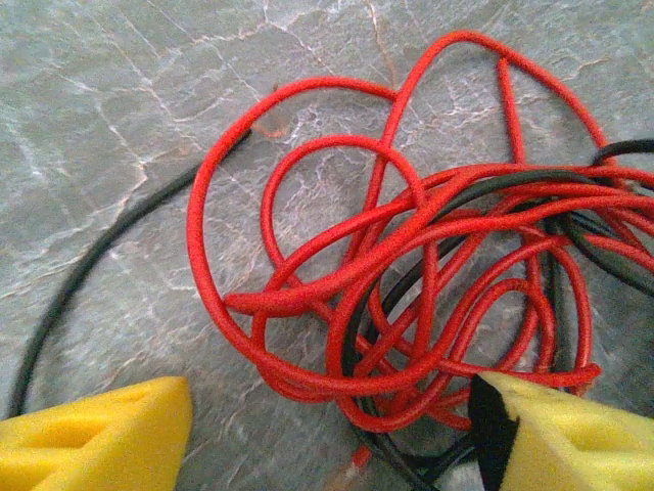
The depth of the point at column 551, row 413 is 7 centimetres.
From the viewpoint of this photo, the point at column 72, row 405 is 8 centimetres away.
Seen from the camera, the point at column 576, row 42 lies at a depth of 14 centimetres.
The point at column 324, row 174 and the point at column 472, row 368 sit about 6 centimetres from each other.
